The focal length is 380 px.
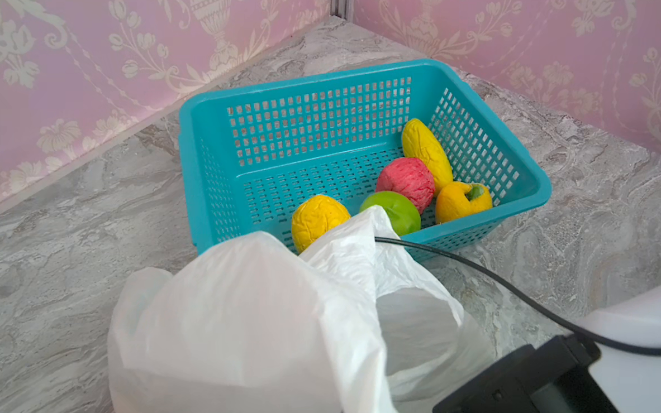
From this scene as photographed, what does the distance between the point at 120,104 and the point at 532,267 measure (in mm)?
602

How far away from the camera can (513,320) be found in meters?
0.399

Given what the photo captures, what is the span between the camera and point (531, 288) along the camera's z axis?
42.1cm

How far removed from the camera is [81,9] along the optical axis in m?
0.481

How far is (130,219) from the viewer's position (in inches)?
18.86

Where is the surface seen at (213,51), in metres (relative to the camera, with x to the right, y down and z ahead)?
(-0.193, -0.245, 0.659)

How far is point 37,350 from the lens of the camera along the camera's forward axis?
0.384 meters

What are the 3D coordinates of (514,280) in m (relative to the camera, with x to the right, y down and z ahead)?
(0.220, 0.082, 0.428)

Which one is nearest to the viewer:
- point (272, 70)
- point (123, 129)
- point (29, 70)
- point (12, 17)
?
point (12, 17)

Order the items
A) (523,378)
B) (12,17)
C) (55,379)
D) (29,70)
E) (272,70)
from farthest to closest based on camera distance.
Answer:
(272,70) → (29,70) → (12,17) → (55,379) → (523,378)

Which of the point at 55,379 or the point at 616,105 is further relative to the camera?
the point at 616,105

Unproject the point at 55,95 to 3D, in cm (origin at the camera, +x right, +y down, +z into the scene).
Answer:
(-34.0, -12.9, 50.5)

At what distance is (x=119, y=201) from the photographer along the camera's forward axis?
1.631ft

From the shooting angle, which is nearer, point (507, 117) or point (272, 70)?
point (507, 117)

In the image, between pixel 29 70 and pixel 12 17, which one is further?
pixel 29 70

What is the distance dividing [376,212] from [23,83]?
49.8cm

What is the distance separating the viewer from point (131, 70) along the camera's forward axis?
22.26 inches

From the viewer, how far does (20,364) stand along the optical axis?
1.234 ft

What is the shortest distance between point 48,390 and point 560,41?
0.825 m

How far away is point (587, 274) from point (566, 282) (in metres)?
0.032

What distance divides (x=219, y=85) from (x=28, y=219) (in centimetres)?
31.4

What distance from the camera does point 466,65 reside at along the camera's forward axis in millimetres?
759

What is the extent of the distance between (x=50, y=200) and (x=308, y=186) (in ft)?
1.024
